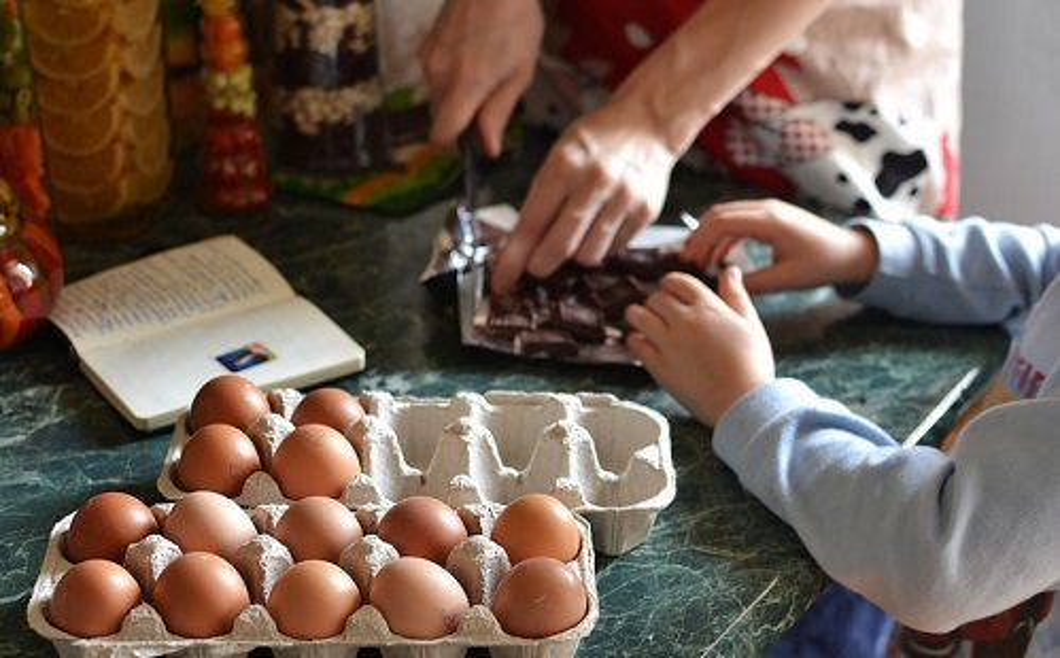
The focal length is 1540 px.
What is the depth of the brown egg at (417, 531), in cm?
100.7
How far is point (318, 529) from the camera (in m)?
1.008
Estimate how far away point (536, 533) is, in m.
1.012
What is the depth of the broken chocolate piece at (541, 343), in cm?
139.2
